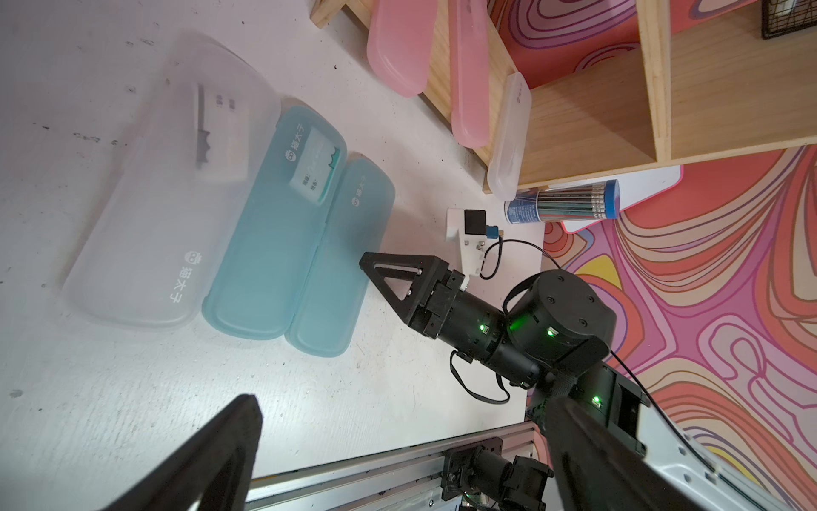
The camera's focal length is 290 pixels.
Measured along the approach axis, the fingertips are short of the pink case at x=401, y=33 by 11.6 inches.
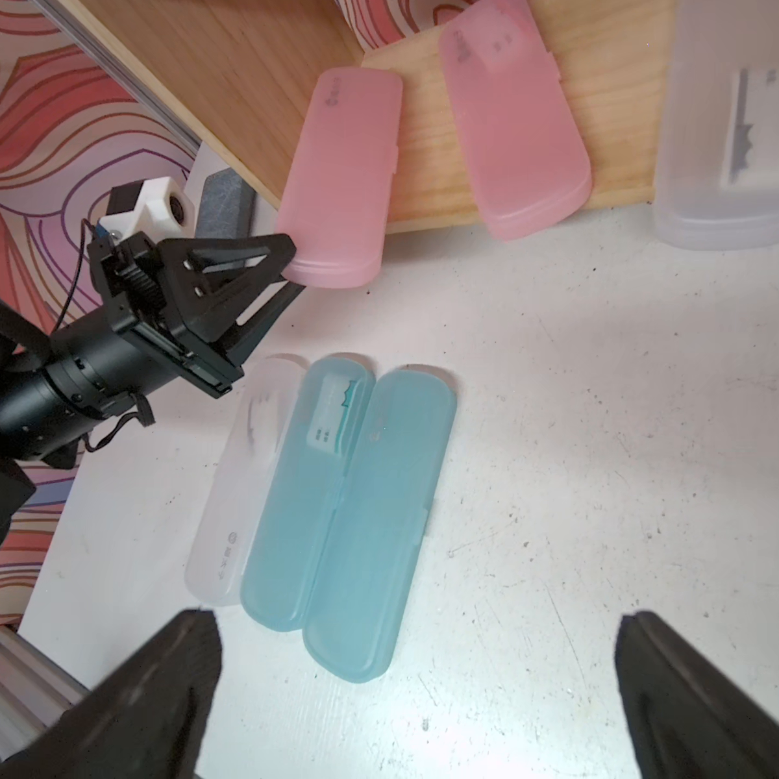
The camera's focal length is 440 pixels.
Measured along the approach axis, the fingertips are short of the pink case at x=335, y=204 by 11.0 inches.
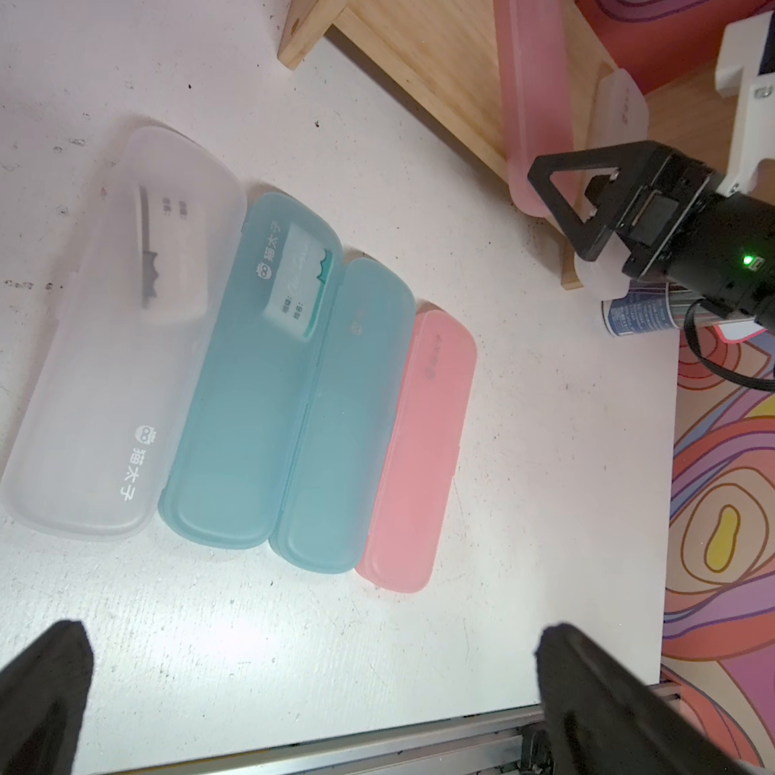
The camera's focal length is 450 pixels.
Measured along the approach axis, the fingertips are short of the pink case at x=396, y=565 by 7.6 inches.
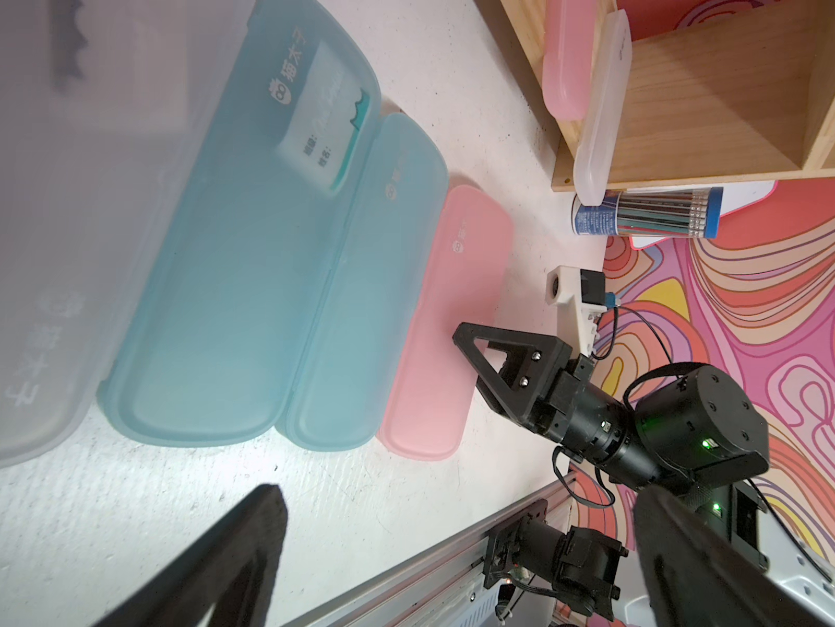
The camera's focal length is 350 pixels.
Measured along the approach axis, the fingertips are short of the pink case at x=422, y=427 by 6.6 inches.
